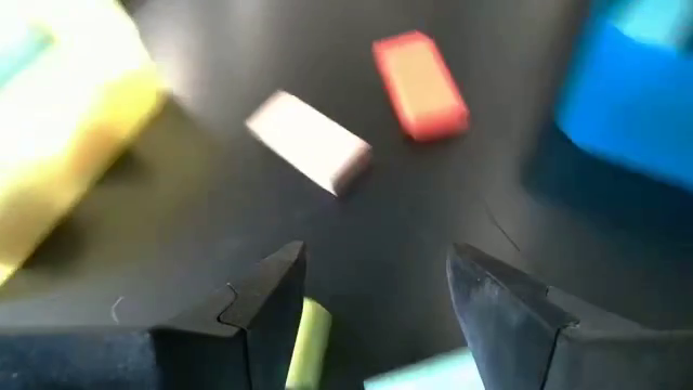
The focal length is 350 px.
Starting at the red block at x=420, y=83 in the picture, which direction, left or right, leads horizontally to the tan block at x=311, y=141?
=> Left.
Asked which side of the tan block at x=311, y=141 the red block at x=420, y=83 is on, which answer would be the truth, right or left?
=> Right.
